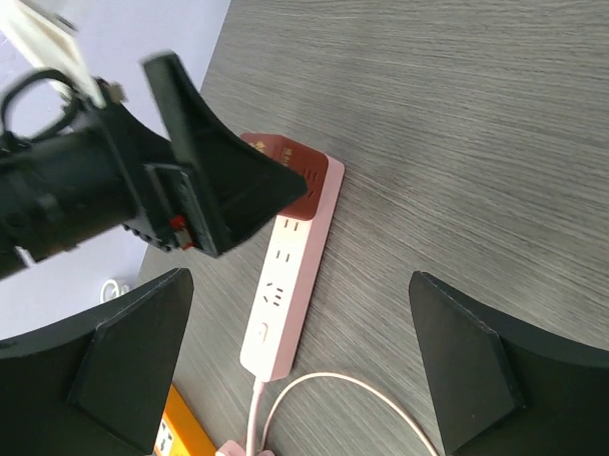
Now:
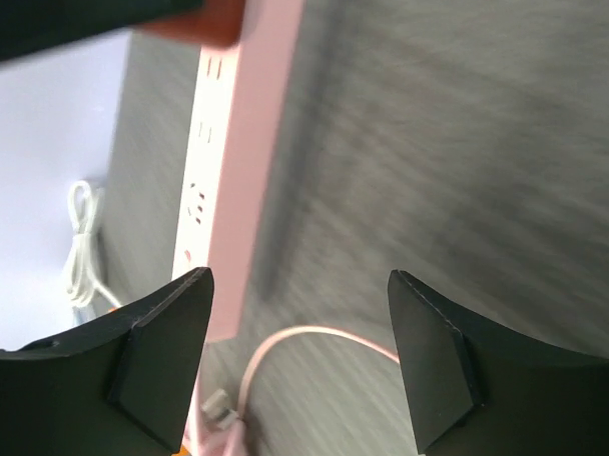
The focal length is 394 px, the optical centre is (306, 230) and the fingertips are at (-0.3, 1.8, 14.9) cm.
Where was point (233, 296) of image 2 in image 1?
[290, 348]
